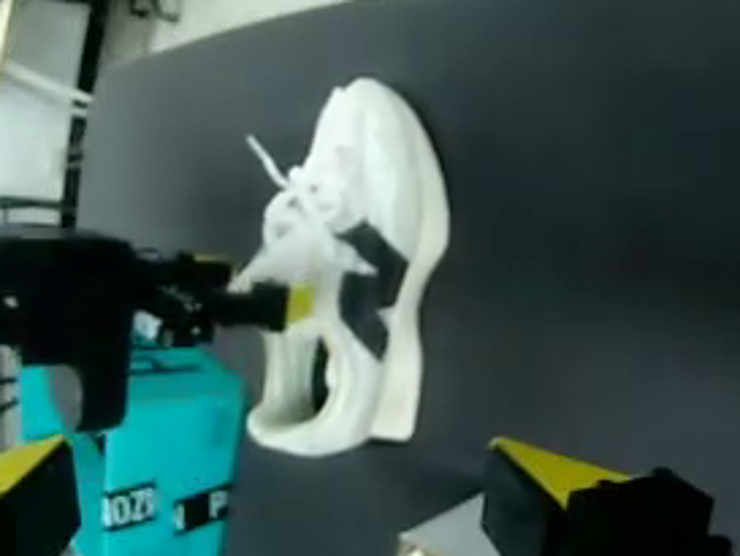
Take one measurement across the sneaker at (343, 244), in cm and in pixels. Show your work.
Physical size ≈ 27.7 cm
Opposite edges: (323, 454), (360, 81)
Size in pixels = sqrt((360 - 323)^2 + (454 - 81)^2) = 375 px
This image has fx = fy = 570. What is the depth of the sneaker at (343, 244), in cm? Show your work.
Distance = focal length * physical size / size in pixels = 570 * 27.7 / 375 = 42.1 cm
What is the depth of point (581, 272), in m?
0.331
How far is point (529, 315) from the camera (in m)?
0.358
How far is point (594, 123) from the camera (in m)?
0.326
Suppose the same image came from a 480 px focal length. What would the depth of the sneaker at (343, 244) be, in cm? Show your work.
Distance = focal length * physical size / size in pixels = 480 * 27.7 / 375 = 35.5 cm
